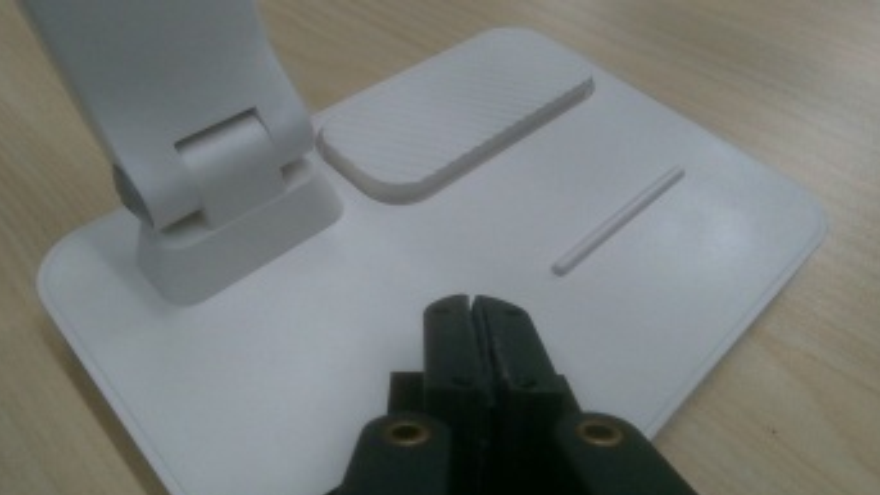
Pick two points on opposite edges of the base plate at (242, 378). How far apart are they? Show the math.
Real span ~ 18.0 cm
Edges: (110, 402), (809, 196)
Span in pixels = sqrt((809 - 110)**2 + (402 - 196)**2) = 729 px
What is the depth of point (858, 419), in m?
0.128
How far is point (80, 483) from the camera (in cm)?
11.3
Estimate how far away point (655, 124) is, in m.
0.166
